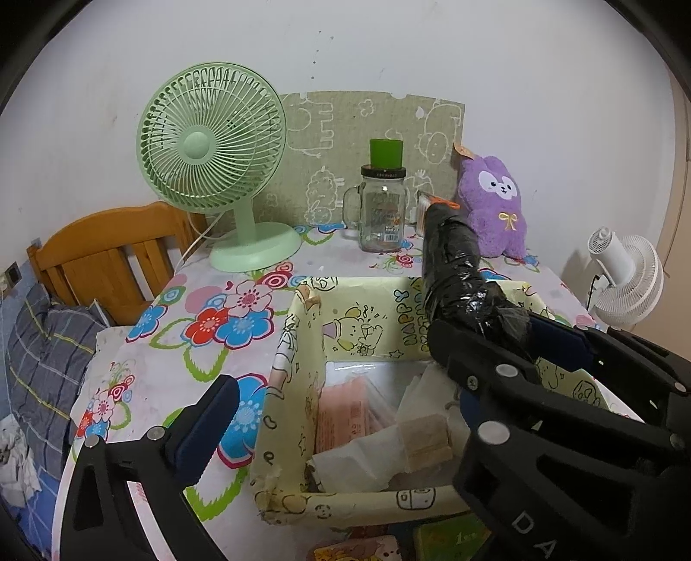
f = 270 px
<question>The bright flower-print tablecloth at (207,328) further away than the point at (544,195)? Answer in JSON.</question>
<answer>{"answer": false}</answer>
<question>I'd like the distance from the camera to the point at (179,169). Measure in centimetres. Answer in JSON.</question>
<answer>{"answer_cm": 25.8}</answer>
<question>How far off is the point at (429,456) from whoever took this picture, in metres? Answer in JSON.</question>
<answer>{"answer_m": 0.132}</answer>
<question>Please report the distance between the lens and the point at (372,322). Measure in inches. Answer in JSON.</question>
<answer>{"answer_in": 8.3}</answer>
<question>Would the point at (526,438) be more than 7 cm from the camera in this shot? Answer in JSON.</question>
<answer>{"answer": false}</answer>
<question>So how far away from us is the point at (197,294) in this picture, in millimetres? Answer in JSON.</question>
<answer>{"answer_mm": 354}</answer>
